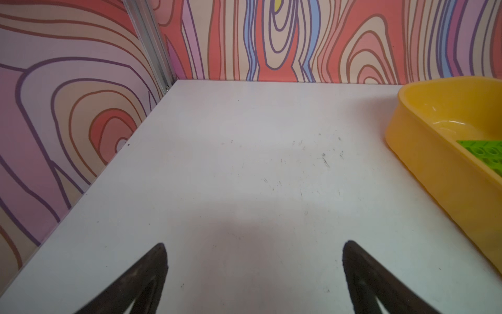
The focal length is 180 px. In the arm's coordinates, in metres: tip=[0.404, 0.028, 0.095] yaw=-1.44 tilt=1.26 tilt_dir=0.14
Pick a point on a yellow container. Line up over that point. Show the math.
Yellow container: pixel (448, 110)
Where the gripper would land: (254, 290)
Gap right in the picture ≈ 0.293 m
Gap up in the picture ≈ 0.192 m
Picture right, in the arm's axes = (cos(yaw), sin(yaw)) = (cos(-1.44), sin(-1.44)) = (0.130, -0.991)
Picture up, in the arm's axes = (-sin(yaw), cos(yaw)) = (0.991, 0.130)
Move = gap right × picture right + gap up × picture up = 0.293 × (0.130, -0.991) + 0.192 × (0.991, 0.130) = (0.228, -0.265) m
Goal = tip + move = (0.404, 0.028) + (0.228, -0.265) = (0.632, -0.237) m
Distance to move = √(0.228² + (-0.265)²) = 0.350 m
Lined up before the move (within 0.02 m)? 0.350 ≥ 0.02, so no
